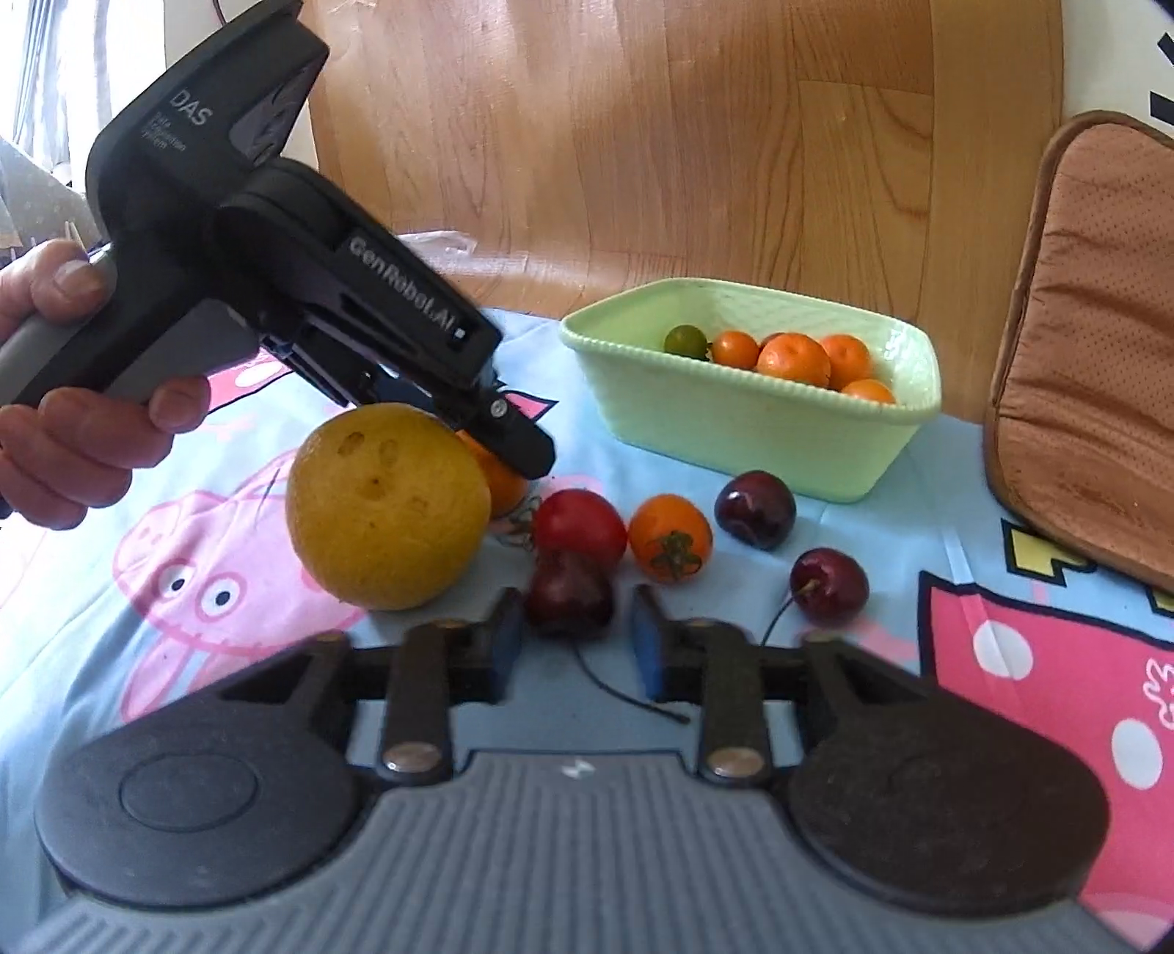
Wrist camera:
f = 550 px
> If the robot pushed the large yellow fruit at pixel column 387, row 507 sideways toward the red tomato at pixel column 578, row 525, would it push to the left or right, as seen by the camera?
right
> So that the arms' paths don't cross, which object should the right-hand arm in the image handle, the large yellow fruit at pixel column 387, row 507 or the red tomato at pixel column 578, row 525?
the red tomato
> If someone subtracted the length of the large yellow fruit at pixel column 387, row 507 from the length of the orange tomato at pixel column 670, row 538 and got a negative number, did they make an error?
no
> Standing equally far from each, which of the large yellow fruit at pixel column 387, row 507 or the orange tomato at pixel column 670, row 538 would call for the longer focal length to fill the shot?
the orange tomato
